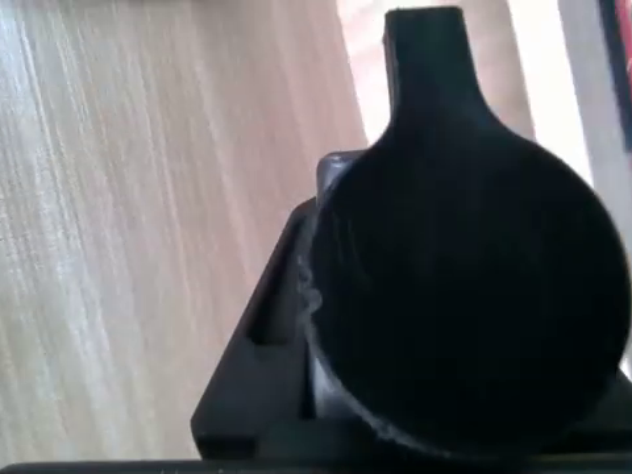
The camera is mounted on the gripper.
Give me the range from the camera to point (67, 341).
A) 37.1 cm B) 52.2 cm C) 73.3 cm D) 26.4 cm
D)
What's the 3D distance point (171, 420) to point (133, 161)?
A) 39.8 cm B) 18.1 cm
B)
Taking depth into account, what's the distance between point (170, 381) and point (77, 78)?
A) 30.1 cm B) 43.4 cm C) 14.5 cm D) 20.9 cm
D)
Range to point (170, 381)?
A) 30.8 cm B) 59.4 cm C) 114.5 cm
A)
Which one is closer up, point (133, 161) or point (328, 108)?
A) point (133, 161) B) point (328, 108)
A)
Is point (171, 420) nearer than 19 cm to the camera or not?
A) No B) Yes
A)
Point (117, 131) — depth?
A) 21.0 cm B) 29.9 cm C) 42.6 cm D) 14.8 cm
B)
